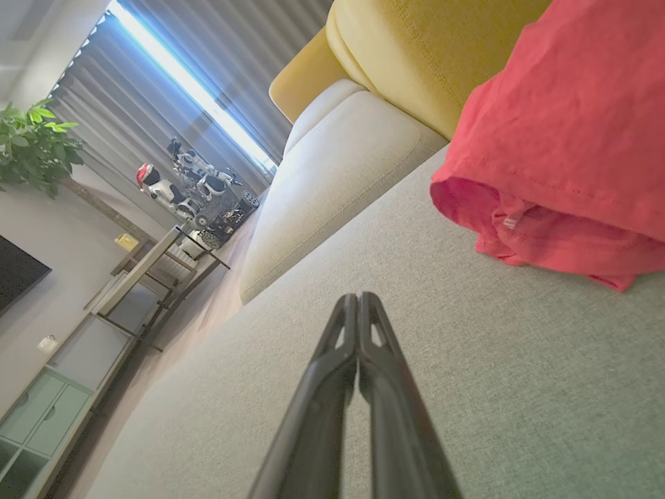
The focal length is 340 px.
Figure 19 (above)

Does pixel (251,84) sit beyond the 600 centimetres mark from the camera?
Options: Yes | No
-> No
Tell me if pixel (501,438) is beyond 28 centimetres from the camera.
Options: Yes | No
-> No
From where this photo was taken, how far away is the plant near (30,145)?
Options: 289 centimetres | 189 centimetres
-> 289 centimetres
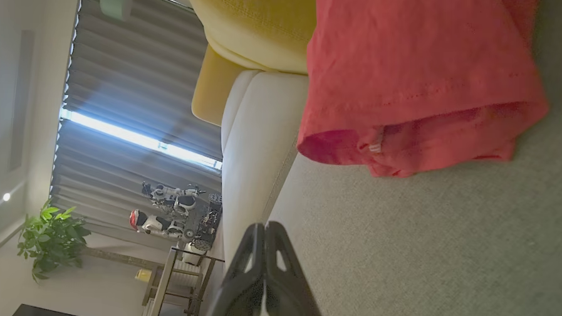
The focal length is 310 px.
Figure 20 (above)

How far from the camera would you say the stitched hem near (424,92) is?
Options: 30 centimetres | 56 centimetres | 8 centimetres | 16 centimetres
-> 16 centimetres
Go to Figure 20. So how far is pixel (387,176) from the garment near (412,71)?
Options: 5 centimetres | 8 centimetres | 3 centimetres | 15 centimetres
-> 8 centimetres
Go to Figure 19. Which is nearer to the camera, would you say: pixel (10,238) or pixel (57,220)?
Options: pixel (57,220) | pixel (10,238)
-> pixel (10,238)
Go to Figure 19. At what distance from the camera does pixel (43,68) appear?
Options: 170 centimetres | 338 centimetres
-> 338 centimetres
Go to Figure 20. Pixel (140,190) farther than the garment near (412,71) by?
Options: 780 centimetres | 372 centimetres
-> 372 centimetres
